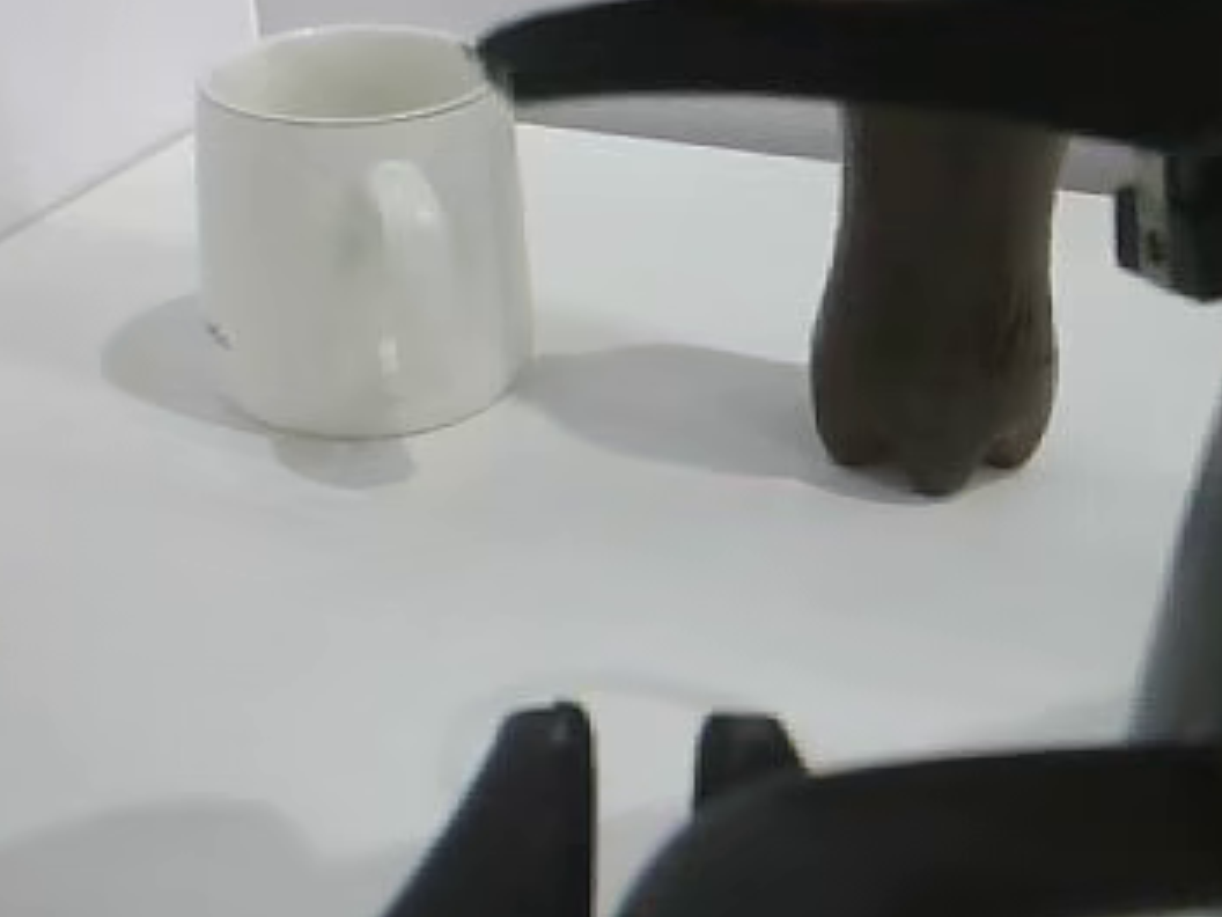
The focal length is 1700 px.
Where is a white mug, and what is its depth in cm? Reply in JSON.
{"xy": [366, 269], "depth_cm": 42.1}
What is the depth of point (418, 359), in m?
0.439
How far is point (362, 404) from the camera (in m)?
0.442
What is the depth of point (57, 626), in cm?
37.8
